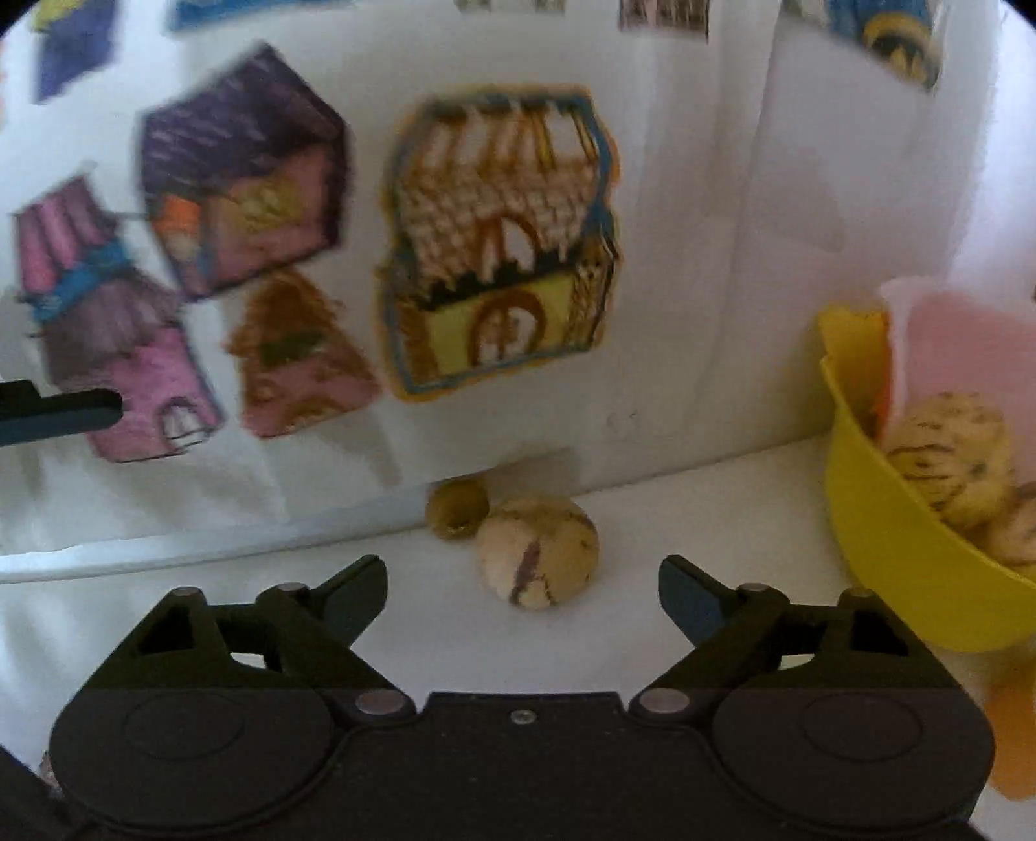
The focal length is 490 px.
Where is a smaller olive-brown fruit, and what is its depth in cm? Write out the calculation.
Location: (457, 508)
Edges: (425, 515), (488, 503)
Apparent size = √((488 - 425)² + (515 - 503)²) = 64 px
Real size ≈ 3.0 cm
Depth = focal length · real size / apparent size = 490 · 3.0 / 64 = 23.0 cm
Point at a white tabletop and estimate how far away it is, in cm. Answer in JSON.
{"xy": [713, 512], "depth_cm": 23.5}
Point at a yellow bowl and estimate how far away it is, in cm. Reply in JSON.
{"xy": [907, 570], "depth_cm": 14.4}
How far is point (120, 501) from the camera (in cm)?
16.0
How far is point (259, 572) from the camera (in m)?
0.205
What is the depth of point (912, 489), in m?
0.122
